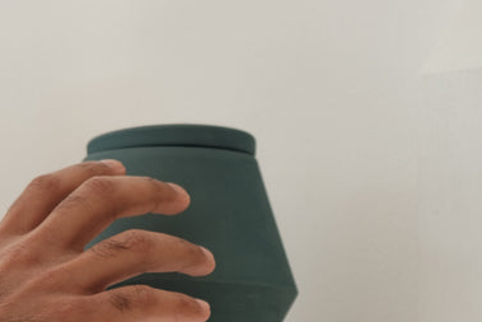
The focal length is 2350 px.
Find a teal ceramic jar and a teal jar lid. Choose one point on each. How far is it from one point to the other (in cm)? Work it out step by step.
Teal ceramic jar: pixel (214, 227), depth ≈ 131.3 cm
Teal jar lid: pixel (172, 138), depth ≈ 133.0 cm
Gap in the image plane ≈ 5.5 cm
Depth gap = 133.0 - 131.3 = 1.7 cm
Straight-line distance = sqrt(gap in the image plane^2 + depth gap^2) = sqrt(5.5^2 + 1.7^2) = 5.8 cm
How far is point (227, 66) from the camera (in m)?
1.497
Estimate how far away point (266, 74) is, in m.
1.481
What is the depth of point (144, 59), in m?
1.530
